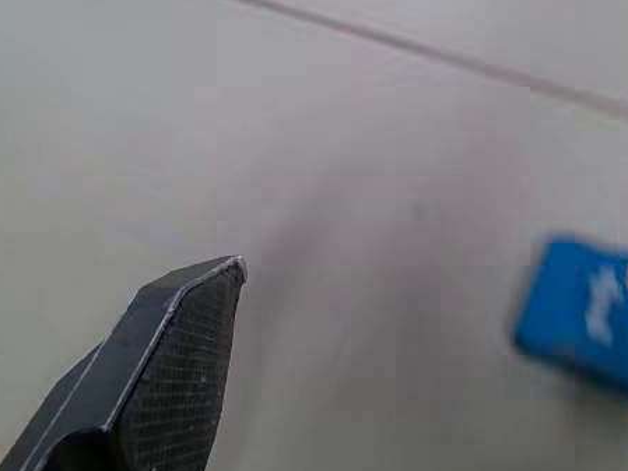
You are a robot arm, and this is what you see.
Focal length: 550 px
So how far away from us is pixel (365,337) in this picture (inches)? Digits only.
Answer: 4.9
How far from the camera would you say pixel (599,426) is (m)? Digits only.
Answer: 0.102
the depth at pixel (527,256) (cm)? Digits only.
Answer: 13.1
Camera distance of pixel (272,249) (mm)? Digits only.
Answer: 140
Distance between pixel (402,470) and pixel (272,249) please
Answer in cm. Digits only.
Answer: 6.2
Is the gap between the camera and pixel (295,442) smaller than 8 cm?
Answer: no
